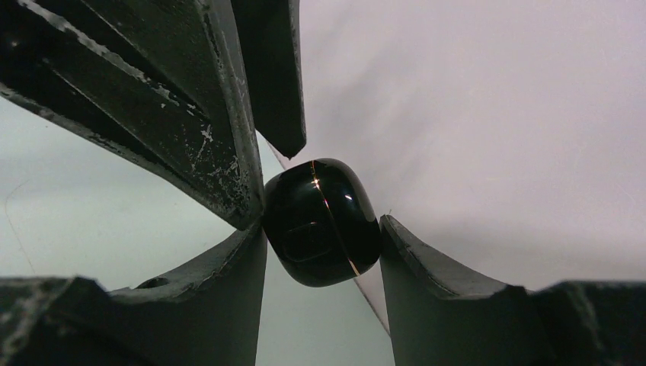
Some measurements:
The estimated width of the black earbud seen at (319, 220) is 43 mm.
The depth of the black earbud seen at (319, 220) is 127 mm.
